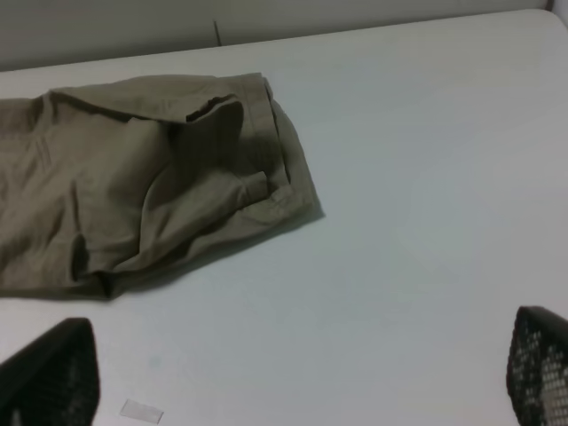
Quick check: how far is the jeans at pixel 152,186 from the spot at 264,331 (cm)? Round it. 17 cm
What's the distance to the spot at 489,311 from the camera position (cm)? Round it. 41 cm
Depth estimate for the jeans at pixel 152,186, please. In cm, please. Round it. 48 cm
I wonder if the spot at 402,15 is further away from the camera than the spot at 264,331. yes
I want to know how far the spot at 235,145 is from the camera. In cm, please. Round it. 53 cm
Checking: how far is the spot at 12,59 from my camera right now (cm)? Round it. 72 cm
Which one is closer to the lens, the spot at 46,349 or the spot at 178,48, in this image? the spot at 46,349
